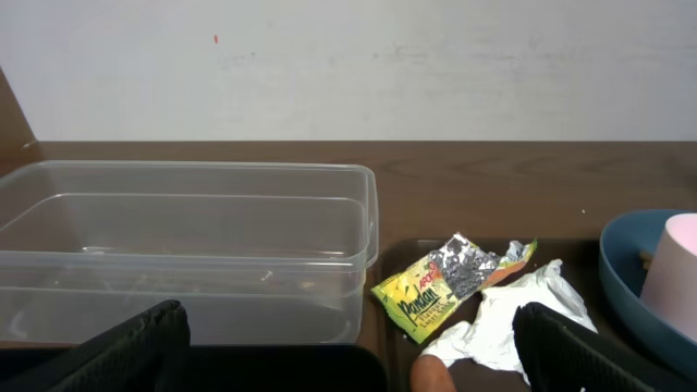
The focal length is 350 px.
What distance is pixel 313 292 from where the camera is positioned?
23.3 centimetres

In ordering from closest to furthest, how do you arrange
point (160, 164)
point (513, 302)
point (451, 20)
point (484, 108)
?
point (513, 302) → point (160, 164) → point (451, 20) → point (484, 108)

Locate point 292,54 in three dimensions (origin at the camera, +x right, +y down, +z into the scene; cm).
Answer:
(-9.1, -21.8, 54.2)

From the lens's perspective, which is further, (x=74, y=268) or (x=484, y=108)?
(x=484, y=108)

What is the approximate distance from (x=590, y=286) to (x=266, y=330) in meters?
0.289

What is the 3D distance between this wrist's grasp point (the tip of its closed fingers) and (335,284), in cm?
13.3

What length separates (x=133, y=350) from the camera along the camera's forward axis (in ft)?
0.262

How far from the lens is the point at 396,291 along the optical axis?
0.975ft

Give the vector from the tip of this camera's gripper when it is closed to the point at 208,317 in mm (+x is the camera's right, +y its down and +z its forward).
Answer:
(-103, 54, 160)

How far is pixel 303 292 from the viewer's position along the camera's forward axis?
234 millimetres

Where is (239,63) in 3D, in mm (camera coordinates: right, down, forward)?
(-174, -207, 546)

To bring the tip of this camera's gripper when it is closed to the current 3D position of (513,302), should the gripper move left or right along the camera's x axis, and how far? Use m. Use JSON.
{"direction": "right", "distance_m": 0.135}

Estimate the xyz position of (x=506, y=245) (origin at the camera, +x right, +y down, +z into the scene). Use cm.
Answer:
(16.2, 5.1, 36.8)

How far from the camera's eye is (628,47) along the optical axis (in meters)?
0.540

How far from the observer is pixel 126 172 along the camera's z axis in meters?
0.323

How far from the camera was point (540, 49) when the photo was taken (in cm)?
54.1

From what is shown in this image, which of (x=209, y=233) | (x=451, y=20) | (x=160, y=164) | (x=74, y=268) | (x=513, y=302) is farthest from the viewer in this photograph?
(x=451, y=20)

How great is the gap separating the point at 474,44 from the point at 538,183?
0.231 meters

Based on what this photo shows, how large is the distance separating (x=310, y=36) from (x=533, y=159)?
393 mm

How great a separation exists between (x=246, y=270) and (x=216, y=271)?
0.065 ft

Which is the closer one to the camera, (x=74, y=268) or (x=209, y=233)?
(x=74, y=268)

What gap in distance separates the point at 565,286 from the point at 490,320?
0.077 m

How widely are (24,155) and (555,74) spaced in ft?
2.832

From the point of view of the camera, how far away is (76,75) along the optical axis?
0.552 metres

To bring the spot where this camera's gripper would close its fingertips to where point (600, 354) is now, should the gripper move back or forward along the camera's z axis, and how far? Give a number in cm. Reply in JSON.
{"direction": "back", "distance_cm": 2.9}

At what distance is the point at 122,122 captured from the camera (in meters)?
0.593

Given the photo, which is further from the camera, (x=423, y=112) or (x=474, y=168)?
(x=423, y=112)
